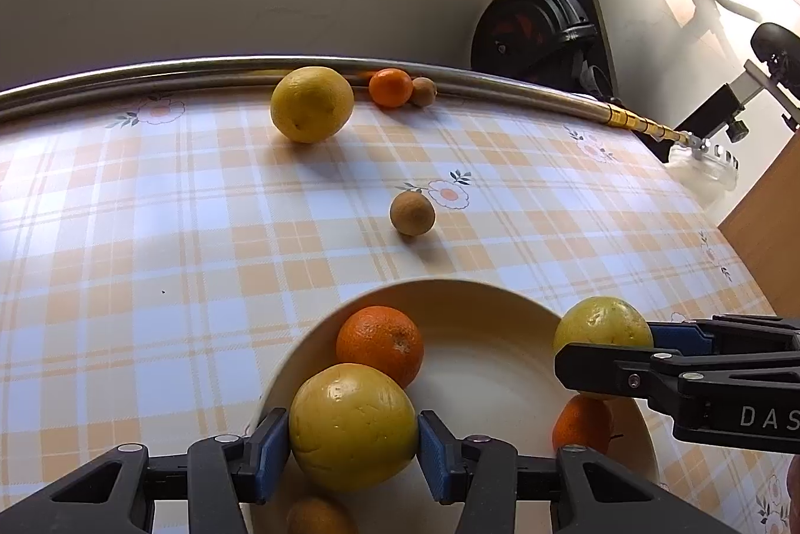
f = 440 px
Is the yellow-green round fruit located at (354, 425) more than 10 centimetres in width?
no
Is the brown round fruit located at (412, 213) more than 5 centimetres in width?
no
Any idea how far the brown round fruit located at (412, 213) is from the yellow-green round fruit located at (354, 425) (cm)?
Best guess: 15.7 centimetres.
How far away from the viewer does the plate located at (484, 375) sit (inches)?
Approximately 8.5 inches.
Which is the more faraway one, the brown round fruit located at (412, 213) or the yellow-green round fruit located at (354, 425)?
the brown round fruit
